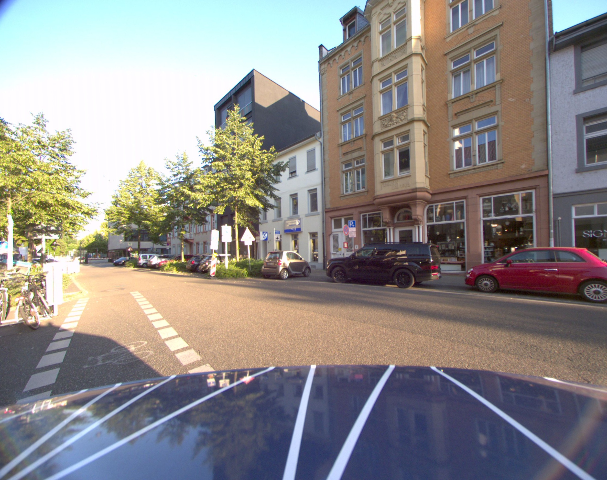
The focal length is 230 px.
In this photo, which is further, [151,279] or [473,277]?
[151,279]

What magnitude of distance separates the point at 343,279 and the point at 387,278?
2120 mm

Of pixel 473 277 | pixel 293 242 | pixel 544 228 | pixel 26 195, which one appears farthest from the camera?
pixel 293 242

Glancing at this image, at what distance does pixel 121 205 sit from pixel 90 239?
7128cm

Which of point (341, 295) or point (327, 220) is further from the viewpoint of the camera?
point (327, 220)

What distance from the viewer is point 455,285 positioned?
9.69 m

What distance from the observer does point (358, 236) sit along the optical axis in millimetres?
15457

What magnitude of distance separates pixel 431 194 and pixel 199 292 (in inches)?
476

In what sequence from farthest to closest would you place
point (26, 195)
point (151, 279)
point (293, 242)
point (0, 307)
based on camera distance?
point (293, 242) → point (151, 279) → point (26, 195) → point (0, 307)

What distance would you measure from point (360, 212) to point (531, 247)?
862 centimetres

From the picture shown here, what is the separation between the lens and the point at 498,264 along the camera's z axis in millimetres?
7302

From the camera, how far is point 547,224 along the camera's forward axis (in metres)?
9.16

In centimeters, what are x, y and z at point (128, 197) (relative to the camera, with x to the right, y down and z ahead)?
(-2280, -547, 3178)

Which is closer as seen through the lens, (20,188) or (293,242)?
(20,188)

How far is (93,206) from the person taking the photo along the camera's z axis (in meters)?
17.2

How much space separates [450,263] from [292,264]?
27.3 feet

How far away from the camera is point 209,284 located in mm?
12163

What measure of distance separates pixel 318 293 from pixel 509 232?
67.5 feet

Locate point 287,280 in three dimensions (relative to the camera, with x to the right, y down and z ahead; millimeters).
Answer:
(-828, 2185, 12507)

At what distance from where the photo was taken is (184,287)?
37.1 ft

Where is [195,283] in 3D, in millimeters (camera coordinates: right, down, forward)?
(-5729, 2345, 12668)

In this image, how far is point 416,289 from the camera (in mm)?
8966

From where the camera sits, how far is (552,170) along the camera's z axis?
9.09 metres
